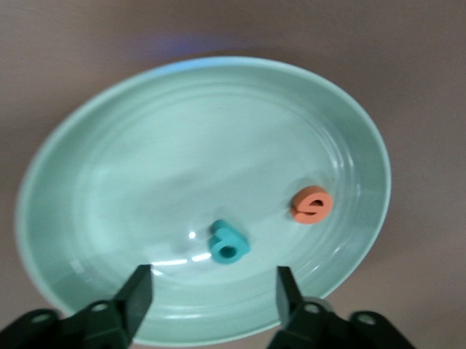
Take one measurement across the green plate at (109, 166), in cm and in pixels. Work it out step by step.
Physical size ≈ 18.7 cm
Edges: (17, 242), (388, 161)
Apparent size = √((388 − 17)² + (242 − 161)²) = 380 px
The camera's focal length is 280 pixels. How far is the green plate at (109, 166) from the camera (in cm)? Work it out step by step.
Distance from the camera = focal length × physical size / apparent size = 280 × 18.7 / 380 = 13.8 cm
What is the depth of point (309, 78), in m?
0.12
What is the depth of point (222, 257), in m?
0.18
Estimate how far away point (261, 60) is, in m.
0.11
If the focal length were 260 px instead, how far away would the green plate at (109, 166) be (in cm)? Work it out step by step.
Distance from the camera = focal length × physical size / apparent size = 260 × 18.7 / 380 = 12.8 cm
